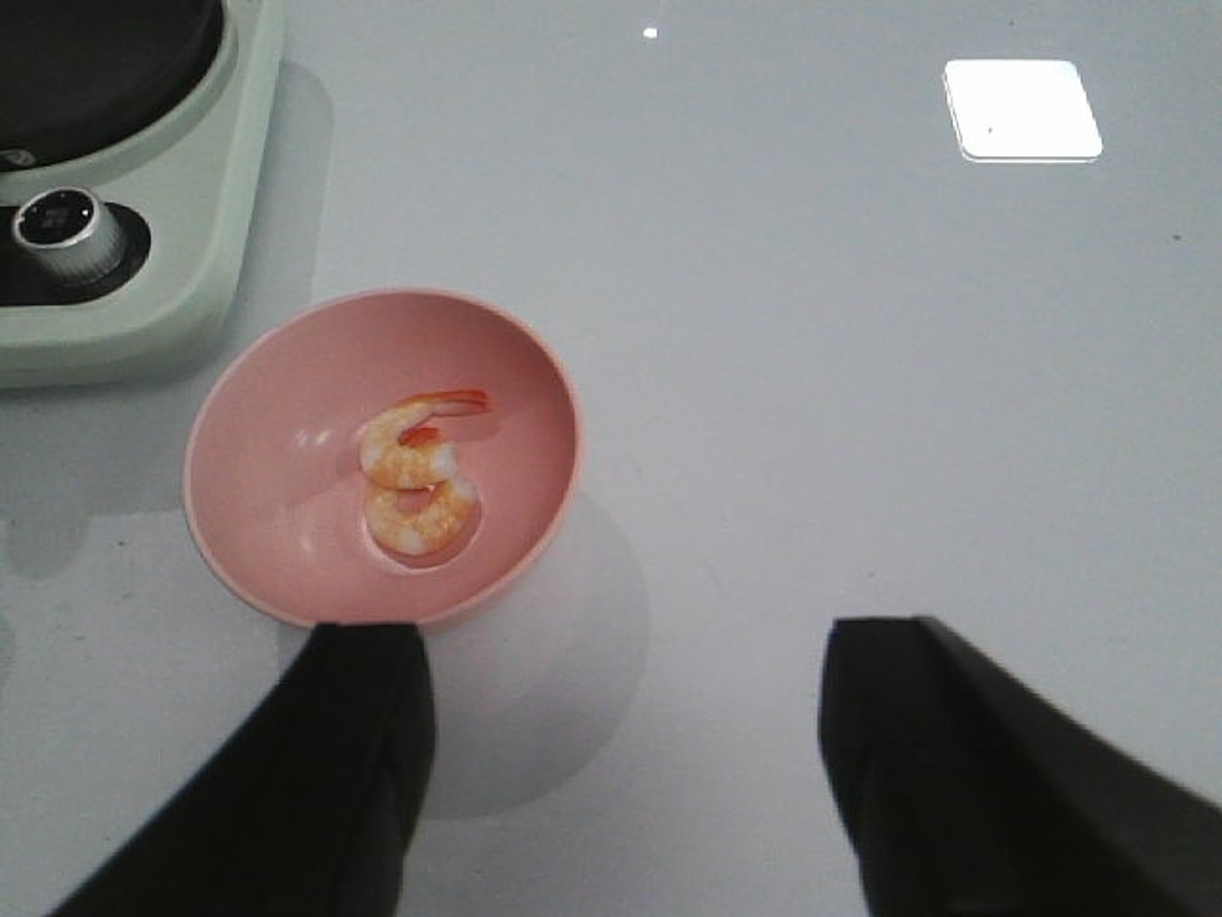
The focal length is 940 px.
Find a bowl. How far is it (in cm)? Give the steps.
Pixel: (273, 478)
Edges: (185, 459), (580, 454)
Apparent size = sqrt((580 - 185)**2 + (459 - 454)**2) = 395 px
Physical size ~ 13.2 cm
Depth = focal length * physical size / apparent size = 940 * 13.2 / 395 = 31.4 cm
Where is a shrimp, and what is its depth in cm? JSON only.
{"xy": [405, 457], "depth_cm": 35.6}
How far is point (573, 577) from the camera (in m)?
0.36
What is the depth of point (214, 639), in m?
0.35
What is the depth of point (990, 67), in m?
0.50
